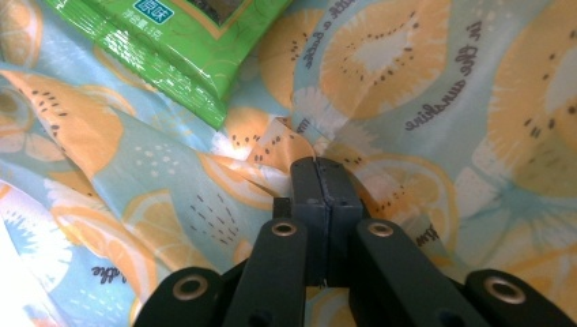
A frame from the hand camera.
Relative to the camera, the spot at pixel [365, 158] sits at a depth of 9.1cm.
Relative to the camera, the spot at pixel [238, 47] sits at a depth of 10.2cm.
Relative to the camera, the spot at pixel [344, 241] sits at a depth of 7.7cm.
